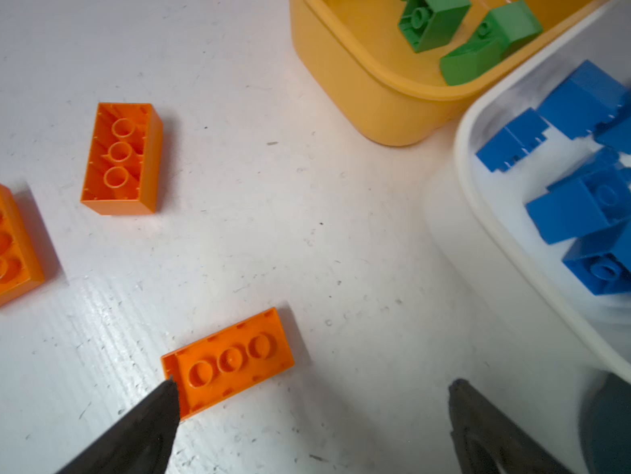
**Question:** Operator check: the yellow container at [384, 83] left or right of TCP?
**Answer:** Right

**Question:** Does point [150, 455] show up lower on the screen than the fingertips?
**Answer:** Yes

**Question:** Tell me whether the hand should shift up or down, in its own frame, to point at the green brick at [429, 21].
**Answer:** Up

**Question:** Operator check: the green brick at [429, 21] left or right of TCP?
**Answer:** Right

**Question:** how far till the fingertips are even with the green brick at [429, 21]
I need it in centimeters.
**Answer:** 19.9 centimeters

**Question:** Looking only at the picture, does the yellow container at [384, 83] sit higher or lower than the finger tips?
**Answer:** Higher

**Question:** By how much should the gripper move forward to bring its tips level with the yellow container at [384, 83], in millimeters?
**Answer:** 103 millimeters

